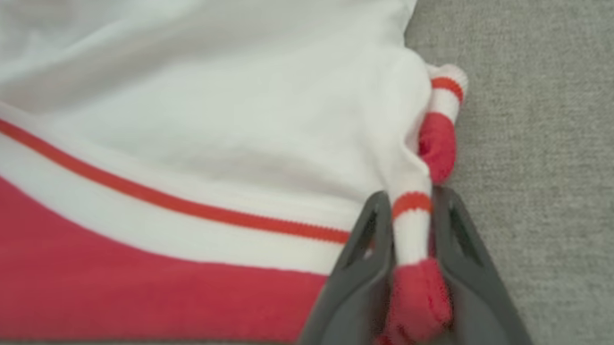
> Which sits in front relative to the camera, the surface at (x=610, y=342) or the surface at (x=174, y=190)?
The surface at (x=610, y=342)
> depth check: the surface at (x=73, y=130) beyond the surface at (x=449, y=115)? Yes or no?
Yes
> Which sits further from the lens, the surface at (x=344, y=60) or the surface at (x=492, y=153)?
The surface at (x=344, y=60)
